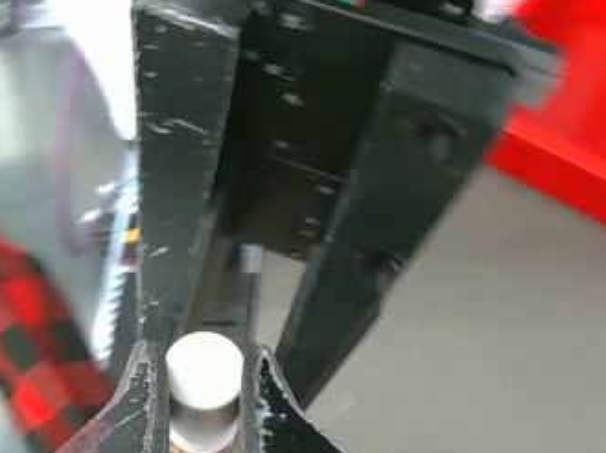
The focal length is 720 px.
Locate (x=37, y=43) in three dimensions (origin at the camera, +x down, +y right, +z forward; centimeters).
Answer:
(-19.9, -28.8, 76.8)

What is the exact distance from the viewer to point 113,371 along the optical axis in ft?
1.82

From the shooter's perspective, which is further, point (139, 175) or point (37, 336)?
point (37, 336)

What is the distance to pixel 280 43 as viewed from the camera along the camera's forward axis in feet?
0.46

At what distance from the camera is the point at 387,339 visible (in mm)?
561

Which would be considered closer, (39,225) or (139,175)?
(139,175)

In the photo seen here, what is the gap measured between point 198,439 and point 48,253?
0.56m

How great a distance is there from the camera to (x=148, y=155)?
14.8cm

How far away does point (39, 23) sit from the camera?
78.0cm

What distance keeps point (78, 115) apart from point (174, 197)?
1.967ft

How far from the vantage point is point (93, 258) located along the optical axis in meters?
0.62

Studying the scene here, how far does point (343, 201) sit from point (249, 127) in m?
0.03

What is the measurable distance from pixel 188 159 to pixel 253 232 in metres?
0.06

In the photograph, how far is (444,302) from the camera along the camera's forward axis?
0.57 m

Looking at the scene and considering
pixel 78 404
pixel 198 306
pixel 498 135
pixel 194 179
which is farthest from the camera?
pixel 78 404

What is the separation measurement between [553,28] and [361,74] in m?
0.62

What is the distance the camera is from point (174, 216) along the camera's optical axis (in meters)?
0.15

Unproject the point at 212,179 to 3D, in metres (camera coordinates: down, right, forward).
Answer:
(-0.010, -0.019, 0.148)

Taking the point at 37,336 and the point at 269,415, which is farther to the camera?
the point at 37,336

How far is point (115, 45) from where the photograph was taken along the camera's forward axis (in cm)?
46.1

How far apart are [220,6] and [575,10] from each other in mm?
670

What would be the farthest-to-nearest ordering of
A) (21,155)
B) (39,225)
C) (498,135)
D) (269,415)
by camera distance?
(21,155) > (39,225) > (498,135) > (269,415)

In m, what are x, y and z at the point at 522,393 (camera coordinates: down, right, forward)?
(0.121, 0.157, 0.532)
